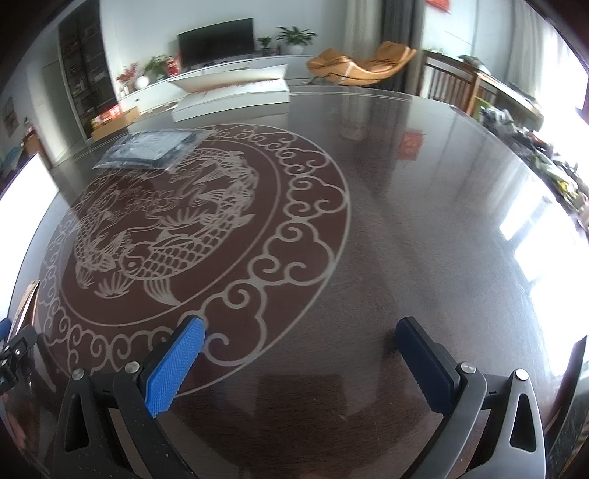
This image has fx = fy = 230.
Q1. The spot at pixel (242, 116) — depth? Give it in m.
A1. The spot at pixel (242, 116) sits about 0.290m away.

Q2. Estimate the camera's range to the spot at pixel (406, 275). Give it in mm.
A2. The depth is 133mm.

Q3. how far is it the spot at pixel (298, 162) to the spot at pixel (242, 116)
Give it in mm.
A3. Around 168mm, point to point.

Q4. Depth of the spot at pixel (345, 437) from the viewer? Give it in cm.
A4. 8.1cm or so.

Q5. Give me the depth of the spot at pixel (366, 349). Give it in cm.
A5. Estimated at 10.8cm.

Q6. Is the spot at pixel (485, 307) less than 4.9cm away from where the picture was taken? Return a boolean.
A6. false

